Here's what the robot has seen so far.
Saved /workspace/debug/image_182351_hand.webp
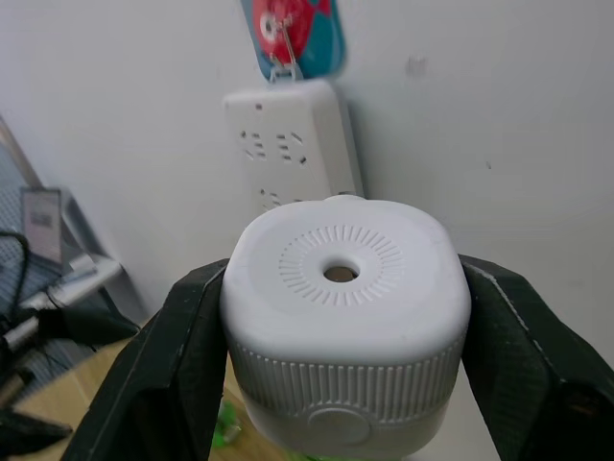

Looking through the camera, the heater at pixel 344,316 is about 0.075 metres away.
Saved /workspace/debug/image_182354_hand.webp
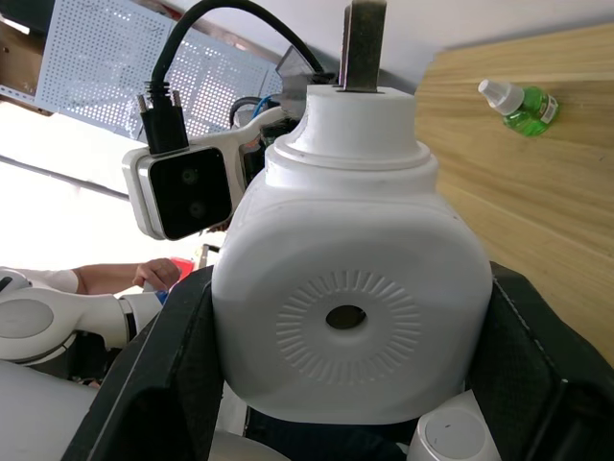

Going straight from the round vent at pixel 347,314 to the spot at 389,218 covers 0.024 metres.
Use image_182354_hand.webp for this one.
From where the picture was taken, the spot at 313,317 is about 0.076 metres away.
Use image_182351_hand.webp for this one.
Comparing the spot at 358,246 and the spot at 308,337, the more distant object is the spot at 358,246.
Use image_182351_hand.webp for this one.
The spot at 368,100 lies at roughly 0.213 metres from the camera.
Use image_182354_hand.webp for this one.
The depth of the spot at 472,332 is 0.077 metres.
